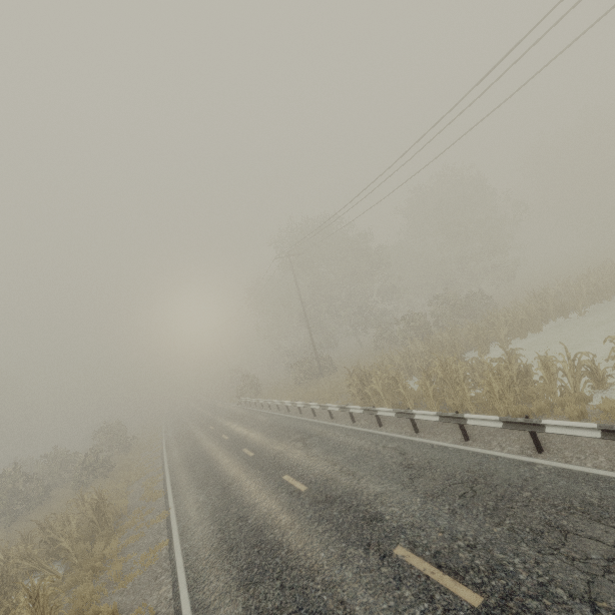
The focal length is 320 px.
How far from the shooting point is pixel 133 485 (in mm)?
18909

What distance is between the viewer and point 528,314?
1809cm

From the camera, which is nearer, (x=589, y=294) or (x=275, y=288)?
(x=589, y=294)

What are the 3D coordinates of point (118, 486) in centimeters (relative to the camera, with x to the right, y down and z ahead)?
(-1040, 987, 1783)

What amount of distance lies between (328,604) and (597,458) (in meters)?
6.05

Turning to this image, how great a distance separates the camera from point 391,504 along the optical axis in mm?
7312

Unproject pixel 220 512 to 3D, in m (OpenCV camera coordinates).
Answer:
(-2.79, 6.61, 10.40)

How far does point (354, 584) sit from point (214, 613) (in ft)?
9.69

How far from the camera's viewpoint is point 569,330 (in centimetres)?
1726

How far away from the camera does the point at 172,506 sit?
41.9ft

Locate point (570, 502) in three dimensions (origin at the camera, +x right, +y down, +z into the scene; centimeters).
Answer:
(454, 337, 553)

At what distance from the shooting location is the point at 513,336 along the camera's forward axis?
1861cm

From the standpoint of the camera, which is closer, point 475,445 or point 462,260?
point 475,445

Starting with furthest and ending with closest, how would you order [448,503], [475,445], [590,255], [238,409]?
1. [590,255]
2. [238,409]
3. [475,445]
4. [448,503]

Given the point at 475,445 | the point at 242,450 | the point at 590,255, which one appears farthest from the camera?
the point at 590,255

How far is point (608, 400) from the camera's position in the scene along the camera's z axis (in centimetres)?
769

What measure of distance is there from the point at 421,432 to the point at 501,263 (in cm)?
2967

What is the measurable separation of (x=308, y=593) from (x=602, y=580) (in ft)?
14.5

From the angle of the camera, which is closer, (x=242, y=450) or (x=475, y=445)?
(x=475, y=445)

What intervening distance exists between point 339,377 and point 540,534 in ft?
72.3

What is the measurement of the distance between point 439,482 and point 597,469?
2.99 meters

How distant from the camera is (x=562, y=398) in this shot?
29.5ft
